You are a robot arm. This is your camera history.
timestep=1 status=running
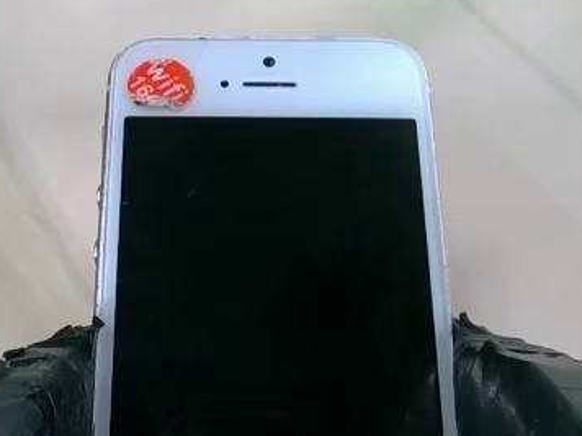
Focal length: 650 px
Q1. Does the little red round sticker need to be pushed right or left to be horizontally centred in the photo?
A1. right

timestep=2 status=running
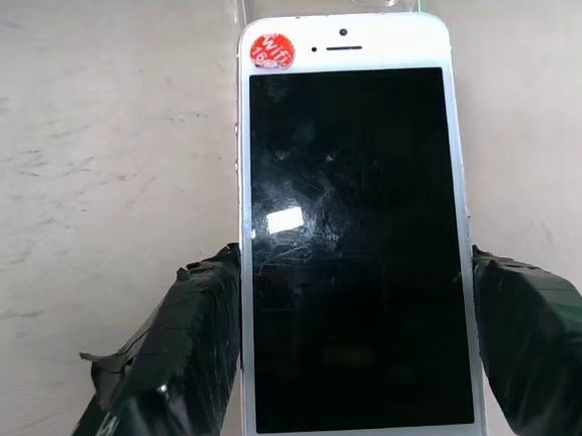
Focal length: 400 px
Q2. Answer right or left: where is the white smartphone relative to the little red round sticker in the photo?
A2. right

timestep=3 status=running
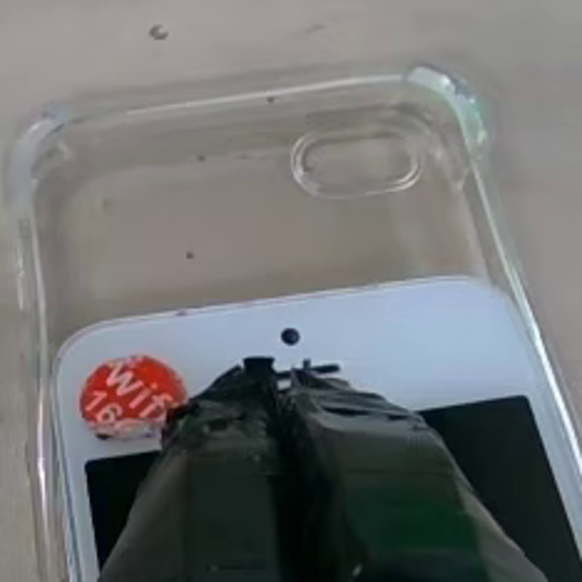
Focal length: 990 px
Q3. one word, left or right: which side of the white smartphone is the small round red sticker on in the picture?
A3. left

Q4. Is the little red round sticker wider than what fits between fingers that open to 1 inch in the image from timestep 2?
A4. no

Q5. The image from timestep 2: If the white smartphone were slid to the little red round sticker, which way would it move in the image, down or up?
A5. up

